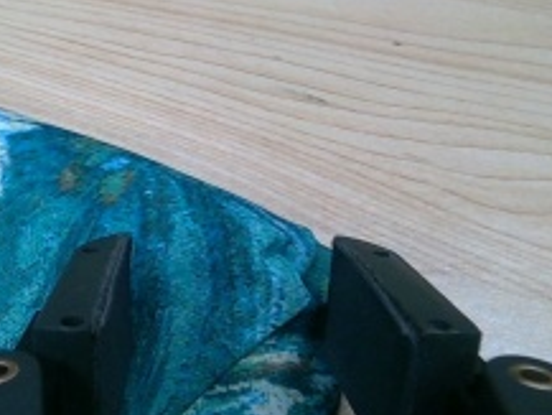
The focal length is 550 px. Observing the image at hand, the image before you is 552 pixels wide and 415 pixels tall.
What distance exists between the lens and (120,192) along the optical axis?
0.11 meters

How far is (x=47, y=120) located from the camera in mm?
146

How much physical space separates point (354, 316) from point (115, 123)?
9.1 centimetres

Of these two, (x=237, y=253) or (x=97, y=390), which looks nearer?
(x=97, y=390)

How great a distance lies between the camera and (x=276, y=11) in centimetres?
17.8

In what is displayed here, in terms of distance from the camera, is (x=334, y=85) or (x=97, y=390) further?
(x=334, y=85)

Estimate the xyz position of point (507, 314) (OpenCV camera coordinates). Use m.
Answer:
(0.048, 0.023, 0.124)

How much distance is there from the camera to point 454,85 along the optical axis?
0.16 metres

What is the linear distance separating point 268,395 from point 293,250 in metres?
0.03

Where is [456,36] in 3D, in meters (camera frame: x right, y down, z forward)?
(0.051, -0.049, 0.175)

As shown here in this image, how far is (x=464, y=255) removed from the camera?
0.431 feet

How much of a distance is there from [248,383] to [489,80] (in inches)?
4.62

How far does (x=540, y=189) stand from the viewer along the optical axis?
144mm

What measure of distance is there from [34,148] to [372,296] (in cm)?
8.0

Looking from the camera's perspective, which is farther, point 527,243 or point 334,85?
point 334,85

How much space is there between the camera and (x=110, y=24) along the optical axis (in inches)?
6.73

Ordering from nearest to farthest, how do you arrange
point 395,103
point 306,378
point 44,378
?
point 44,378 < point 306,378 < point 395,103

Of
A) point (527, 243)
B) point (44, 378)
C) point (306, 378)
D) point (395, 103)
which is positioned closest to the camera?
point (44, 378)

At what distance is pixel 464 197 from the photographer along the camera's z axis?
141 mm

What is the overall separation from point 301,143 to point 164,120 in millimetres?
37

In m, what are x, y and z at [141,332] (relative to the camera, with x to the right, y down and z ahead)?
(-0.022, 0.021, 0.089)

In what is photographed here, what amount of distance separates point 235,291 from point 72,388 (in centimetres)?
3.5

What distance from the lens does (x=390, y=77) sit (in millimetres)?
163
